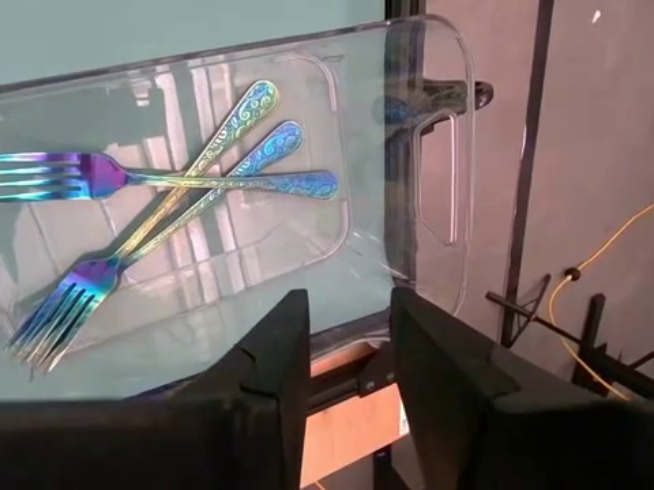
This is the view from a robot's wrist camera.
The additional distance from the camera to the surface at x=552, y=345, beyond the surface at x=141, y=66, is 80.6 inches.
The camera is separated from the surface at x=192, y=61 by 9.4 inches.
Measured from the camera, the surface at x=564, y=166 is 73.2 inches away.
